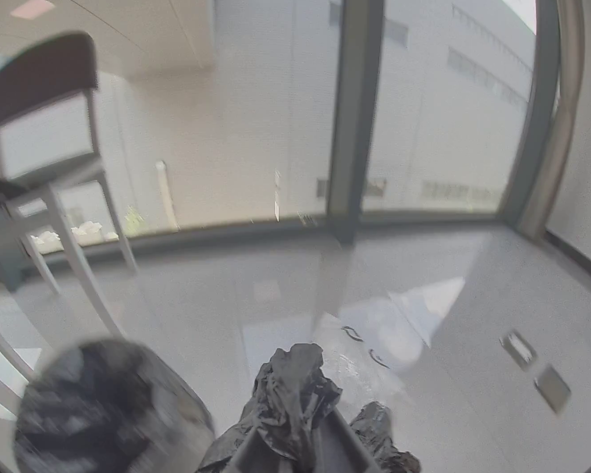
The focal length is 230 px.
From where the picture was taken, the surface at (372,220) is about 101.9 cm away.
From where the picture was taken, the surface at (130,373) is about 21.9 cm away.
The range from the camera to the surface at (316,114) is 84.0 cm.
